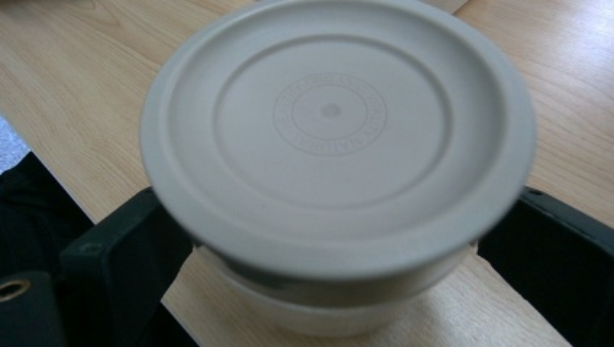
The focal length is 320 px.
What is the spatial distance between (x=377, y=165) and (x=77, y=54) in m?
0.255

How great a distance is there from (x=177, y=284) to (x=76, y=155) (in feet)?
0.332

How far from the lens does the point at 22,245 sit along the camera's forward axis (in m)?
0.207

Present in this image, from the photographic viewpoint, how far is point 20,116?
7.54 inches

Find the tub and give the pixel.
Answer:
(333, 145)

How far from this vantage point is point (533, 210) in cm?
7.1

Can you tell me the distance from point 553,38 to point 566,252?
205 millimetres

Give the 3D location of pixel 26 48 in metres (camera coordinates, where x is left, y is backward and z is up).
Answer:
(0.207, -0.232, 0.092)

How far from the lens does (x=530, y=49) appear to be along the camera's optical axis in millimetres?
201

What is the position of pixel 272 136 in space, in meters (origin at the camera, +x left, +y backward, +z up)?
(0.007, -0.068, 0.008)

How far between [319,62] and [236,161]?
34 millimetres

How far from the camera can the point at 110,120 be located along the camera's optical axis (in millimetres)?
185

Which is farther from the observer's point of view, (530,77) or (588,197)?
(530,77)

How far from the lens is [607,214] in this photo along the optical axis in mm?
137

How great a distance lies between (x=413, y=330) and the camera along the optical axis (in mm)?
117

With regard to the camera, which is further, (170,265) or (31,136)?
(31,136)

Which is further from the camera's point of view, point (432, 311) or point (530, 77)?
point (530, 77)

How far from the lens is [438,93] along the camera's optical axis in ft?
0.231
